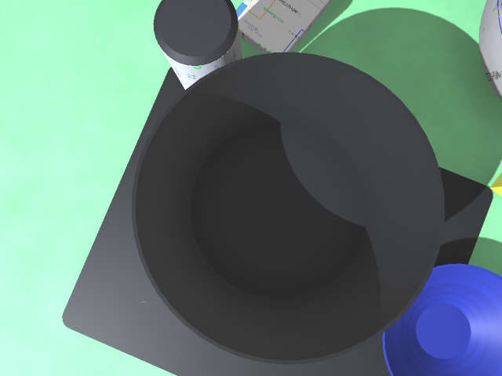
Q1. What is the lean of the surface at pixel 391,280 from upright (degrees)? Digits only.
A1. 3

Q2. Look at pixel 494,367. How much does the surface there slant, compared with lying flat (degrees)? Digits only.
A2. 41

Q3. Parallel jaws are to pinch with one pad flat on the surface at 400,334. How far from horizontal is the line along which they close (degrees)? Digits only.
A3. 49

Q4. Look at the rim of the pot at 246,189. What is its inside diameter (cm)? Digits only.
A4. 18.3

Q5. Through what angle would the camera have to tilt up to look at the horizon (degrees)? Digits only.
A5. 86

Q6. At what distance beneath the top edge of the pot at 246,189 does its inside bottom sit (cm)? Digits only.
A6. 12.6

